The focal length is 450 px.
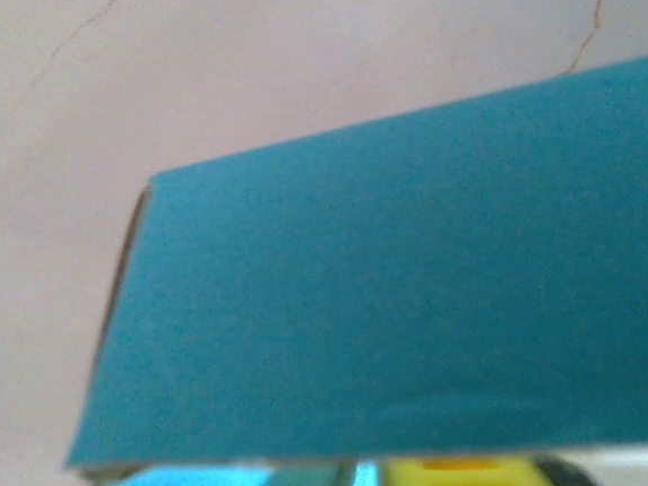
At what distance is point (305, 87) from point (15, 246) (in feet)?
0.450

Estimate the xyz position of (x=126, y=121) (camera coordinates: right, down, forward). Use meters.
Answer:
(-0.082, -0.050, 0.185)

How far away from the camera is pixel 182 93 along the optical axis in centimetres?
18.1

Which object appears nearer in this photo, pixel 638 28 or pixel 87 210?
pixel 638 28

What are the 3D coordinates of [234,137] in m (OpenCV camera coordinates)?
(-0.034, -0.040, 0.171)

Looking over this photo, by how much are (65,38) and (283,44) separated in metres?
0.106

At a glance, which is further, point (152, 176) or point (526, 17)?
point (152, 176)

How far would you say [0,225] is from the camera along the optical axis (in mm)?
190

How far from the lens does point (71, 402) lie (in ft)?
0.545

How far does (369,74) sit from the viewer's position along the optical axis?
16.2 cm

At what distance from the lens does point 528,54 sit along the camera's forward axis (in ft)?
0.491

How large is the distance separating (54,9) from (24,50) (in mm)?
24

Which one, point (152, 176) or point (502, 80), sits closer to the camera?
point (502, 80)

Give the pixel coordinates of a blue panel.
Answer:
(402, 313)

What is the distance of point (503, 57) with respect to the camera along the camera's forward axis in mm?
152

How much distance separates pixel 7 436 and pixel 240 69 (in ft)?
0.548

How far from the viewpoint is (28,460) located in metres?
0.166

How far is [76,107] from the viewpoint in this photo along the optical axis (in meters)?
0.193
